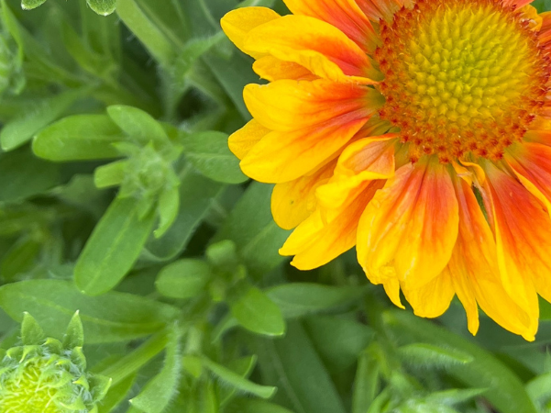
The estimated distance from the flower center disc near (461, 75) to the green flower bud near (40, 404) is 91 millimeters.
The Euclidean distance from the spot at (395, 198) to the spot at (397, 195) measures 1 millimeter.
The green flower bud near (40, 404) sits 228 millimeters from the camera.
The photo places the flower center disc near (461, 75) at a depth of 228 millimeters.
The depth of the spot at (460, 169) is 233 millimeters.
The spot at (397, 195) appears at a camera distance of 224 millimeters.
